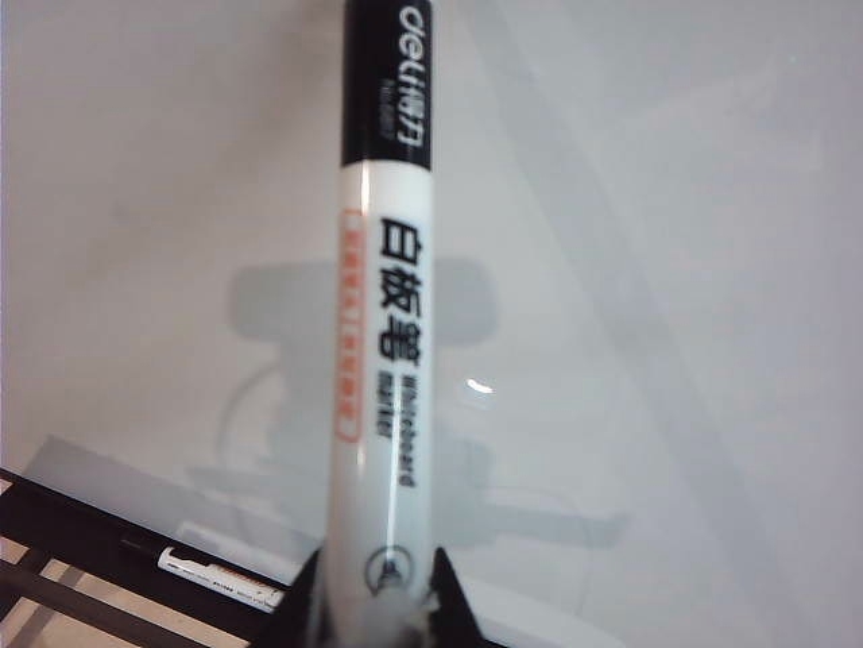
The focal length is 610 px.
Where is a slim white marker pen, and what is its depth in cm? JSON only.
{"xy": [375, 566], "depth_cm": 8.7}
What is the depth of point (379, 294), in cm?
9.2
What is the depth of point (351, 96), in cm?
9.3
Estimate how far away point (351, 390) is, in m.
0.091
